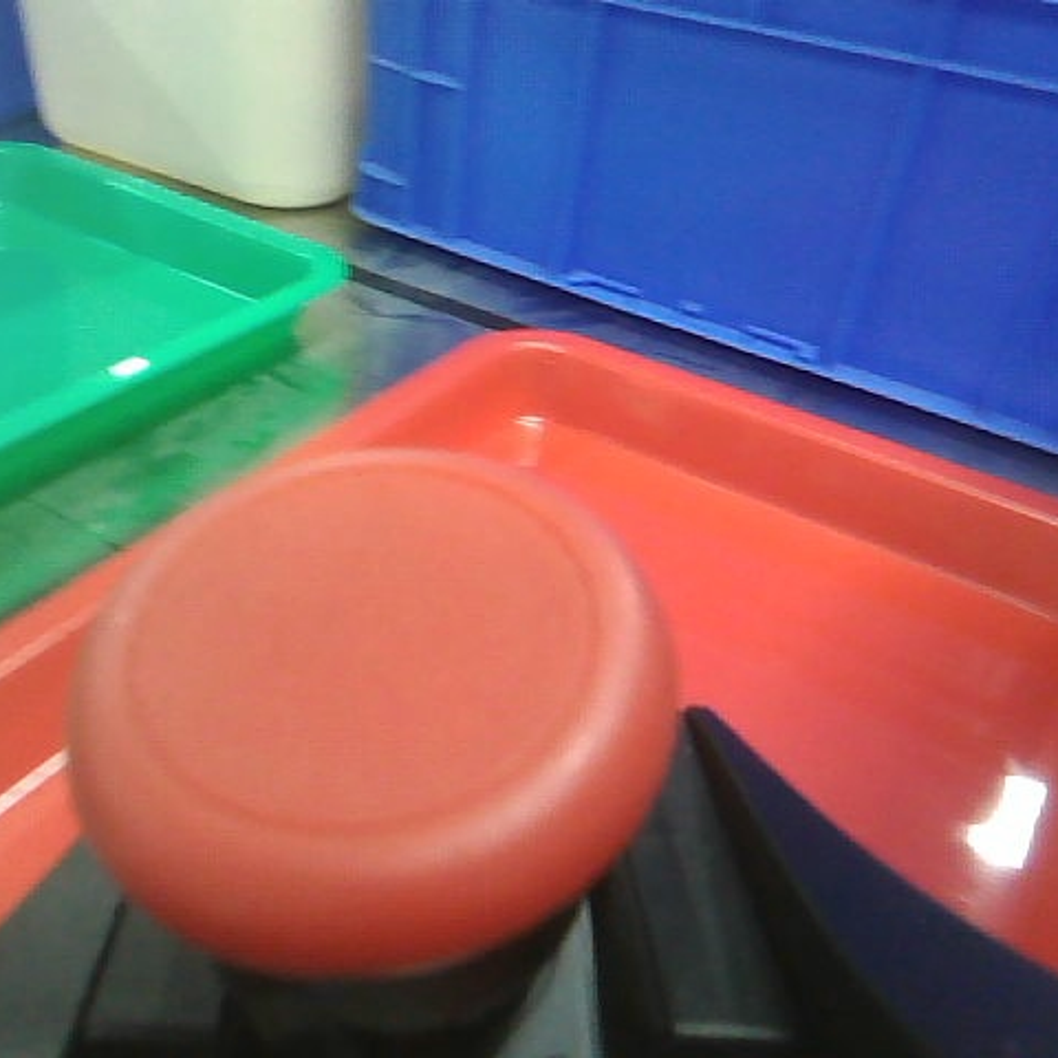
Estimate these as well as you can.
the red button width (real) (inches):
1.6
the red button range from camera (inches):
2.8
